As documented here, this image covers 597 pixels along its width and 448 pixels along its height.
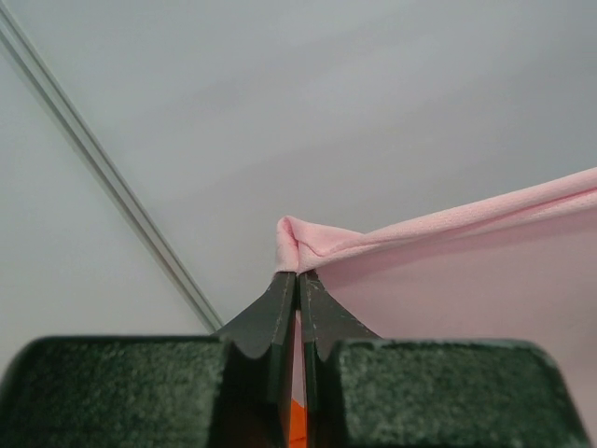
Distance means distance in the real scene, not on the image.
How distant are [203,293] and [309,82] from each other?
50.5 cm

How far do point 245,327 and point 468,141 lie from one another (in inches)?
27.02

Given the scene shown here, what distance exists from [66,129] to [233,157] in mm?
271

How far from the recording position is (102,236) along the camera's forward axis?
1.870ft

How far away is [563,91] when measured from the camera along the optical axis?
0.620 metres

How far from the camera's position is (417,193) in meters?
0.717

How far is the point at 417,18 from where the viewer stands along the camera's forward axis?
550 mm

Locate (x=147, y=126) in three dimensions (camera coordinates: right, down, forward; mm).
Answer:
(-259, -176, 620)

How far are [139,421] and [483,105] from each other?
0.720 metres

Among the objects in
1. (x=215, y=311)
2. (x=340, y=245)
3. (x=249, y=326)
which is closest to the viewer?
(x=249, y=326)

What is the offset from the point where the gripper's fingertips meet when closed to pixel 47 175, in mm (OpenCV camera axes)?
(-357, -95, 363)

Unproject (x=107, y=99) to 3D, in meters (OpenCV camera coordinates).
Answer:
(-0.315, -0.213, 0.593)

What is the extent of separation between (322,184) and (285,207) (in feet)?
0.279

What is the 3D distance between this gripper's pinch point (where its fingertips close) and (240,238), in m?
0.614

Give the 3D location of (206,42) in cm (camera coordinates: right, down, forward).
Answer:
(-14.3, -28.6, 55.5)

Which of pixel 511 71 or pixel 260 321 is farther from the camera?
pixel 511 71

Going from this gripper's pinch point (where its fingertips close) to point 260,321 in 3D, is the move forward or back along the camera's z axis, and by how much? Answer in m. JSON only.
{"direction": "back", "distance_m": 0.063}

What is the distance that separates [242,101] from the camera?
605 mm

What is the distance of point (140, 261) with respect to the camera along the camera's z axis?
0.647 metres

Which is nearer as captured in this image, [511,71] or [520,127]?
[511,71]

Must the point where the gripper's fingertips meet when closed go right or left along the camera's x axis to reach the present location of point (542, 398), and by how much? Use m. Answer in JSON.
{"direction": "right", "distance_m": 0.023}

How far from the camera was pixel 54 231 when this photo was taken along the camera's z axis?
48.7 cm

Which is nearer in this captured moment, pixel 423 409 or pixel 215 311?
pixel 423 409

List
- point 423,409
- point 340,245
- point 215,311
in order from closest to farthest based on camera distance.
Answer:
1. point 423,409
2. point 340,245
3. point 215,311

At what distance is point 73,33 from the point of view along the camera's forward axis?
543 mm

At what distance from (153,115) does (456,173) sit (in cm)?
55.8

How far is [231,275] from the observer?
2.646 feet
